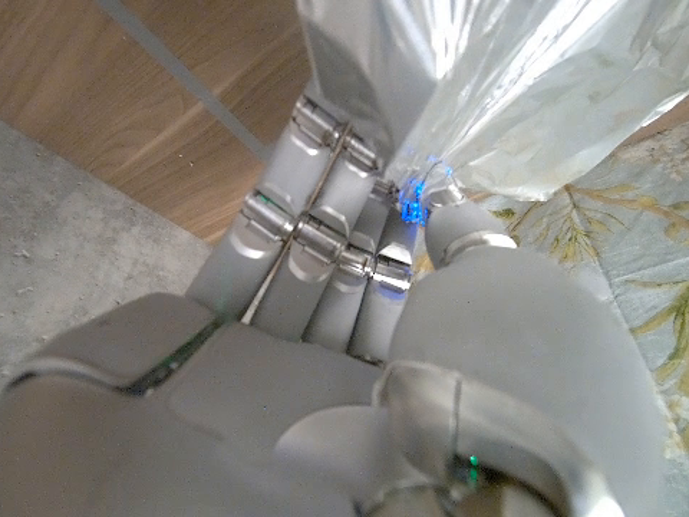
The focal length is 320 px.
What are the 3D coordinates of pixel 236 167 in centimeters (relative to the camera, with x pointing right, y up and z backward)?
(-15.4, 11.9, -45.5)

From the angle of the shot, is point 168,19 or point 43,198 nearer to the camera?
point 168,19

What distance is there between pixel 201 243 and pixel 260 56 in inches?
13.91

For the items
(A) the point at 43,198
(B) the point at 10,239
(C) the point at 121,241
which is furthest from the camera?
(C) the point at 121,241

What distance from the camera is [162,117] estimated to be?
389 millimetres

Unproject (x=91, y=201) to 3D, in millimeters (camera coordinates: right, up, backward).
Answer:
(-355, 73, -446)

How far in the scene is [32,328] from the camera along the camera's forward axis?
355 mm

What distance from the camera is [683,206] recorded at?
36.4 centimetres

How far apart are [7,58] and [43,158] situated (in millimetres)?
116

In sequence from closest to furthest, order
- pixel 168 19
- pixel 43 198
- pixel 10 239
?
pixel 168 19 < pixel 10 239 < pixel 43 198

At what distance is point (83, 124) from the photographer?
1.284ft

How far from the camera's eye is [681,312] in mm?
327

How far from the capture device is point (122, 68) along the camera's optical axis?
0.341m

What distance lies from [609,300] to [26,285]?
26.41 inches

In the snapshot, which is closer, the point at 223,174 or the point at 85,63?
the point at 85,63

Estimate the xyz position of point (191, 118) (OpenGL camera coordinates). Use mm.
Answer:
(-186, 157, -392)

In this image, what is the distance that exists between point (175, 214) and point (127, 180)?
8.3cm

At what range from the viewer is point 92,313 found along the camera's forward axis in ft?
1.339

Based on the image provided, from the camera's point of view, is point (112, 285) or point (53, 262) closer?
point (53, 262)

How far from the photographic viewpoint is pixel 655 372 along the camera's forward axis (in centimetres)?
32.2

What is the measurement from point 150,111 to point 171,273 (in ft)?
0.780

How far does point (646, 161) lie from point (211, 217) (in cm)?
62.4

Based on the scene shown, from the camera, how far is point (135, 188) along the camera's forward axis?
48.1 cm
